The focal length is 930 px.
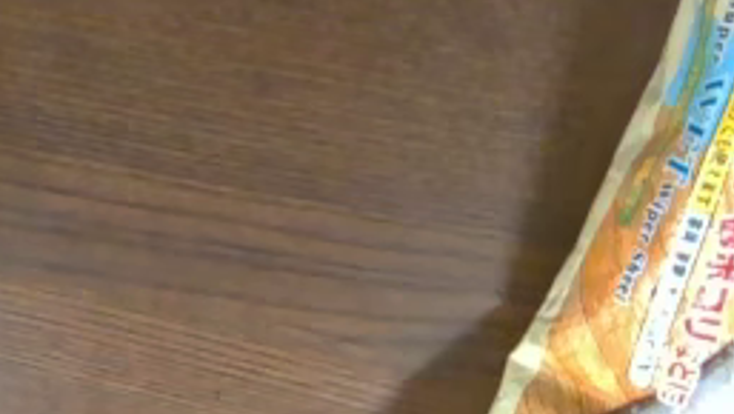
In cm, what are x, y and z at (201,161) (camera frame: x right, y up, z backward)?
(-4.3, 1.2, -23.6)

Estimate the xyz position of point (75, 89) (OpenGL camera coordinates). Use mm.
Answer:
(-75, 30, -230)

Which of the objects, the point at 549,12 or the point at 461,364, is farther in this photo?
the point at 461,364

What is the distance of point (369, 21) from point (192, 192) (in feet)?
0.206

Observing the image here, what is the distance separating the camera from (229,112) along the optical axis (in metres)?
0.233

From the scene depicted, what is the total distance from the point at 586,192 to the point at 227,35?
98 mm

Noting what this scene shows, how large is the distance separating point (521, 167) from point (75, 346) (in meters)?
0.127

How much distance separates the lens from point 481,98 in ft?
0.770

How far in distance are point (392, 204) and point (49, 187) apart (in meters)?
0.090

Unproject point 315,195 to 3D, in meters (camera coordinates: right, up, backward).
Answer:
(-0.014, 0.003, -0.239)

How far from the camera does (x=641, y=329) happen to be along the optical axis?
8.59 inches

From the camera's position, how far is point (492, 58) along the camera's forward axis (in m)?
0.232

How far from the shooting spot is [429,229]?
0.243 metres

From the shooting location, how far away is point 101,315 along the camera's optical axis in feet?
0.807

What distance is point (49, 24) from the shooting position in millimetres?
226

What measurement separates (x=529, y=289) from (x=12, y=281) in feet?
0.449

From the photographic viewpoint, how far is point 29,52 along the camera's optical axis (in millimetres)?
227

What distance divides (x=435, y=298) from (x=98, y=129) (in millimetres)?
98

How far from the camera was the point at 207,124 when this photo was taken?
0.234 metres
